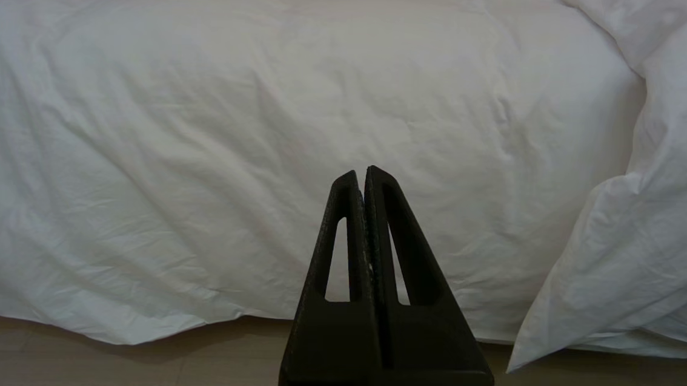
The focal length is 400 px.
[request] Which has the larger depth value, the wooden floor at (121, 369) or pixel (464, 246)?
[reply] wooden floor at (121, 369)
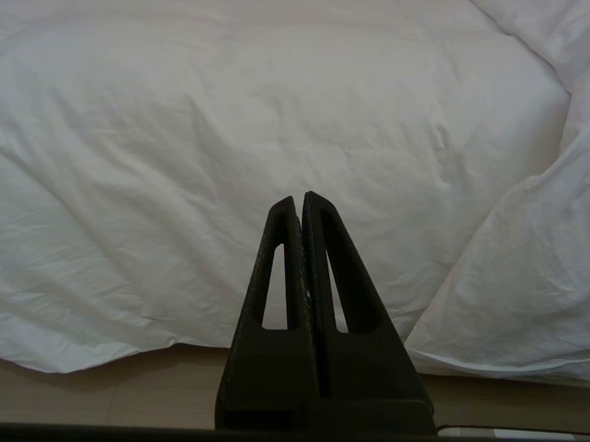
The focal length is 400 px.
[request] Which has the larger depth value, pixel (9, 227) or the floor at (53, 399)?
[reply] floor at (53, 399)
